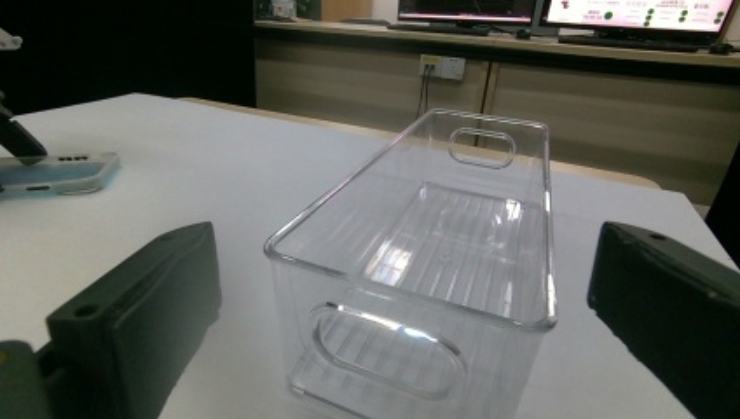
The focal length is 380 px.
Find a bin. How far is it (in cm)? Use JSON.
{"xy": [437, 254], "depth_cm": 26.8}
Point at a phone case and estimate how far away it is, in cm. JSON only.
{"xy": [61, 171], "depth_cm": 34.4}
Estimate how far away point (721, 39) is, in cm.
135.8
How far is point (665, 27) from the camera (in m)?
1.404
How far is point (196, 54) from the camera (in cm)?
139.5
